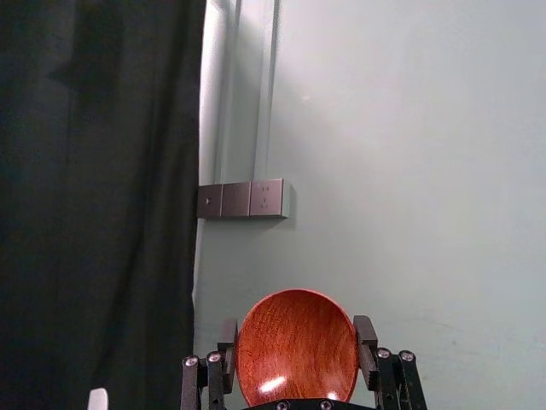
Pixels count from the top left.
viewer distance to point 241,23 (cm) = 91
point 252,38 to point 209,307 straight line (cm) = 71
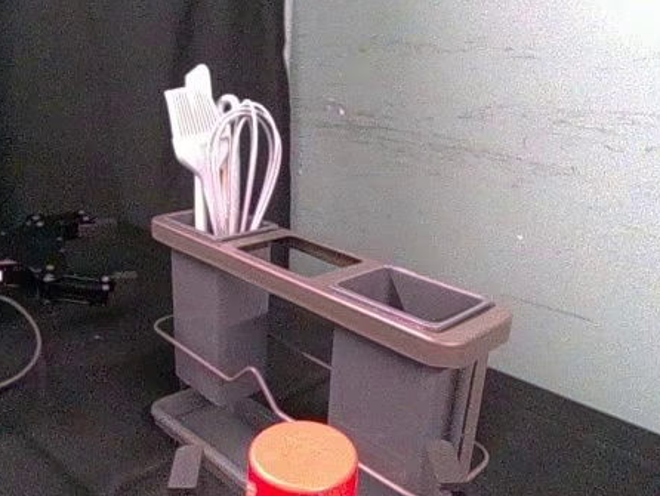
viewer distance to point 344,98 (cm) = 95
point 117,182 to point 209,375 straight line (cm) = 60
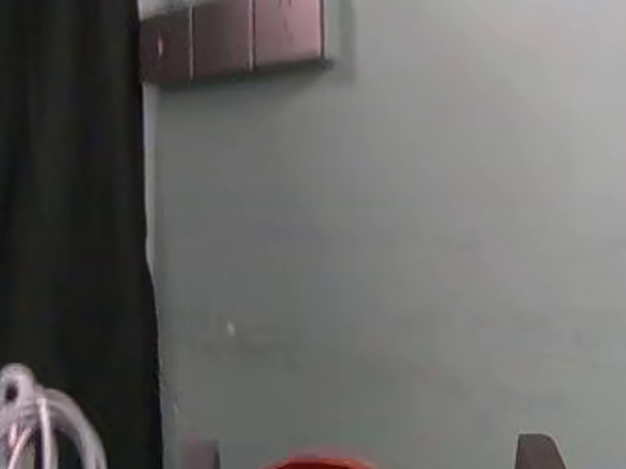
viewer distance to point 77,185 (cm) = 84
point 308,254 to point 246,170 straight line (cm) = 12
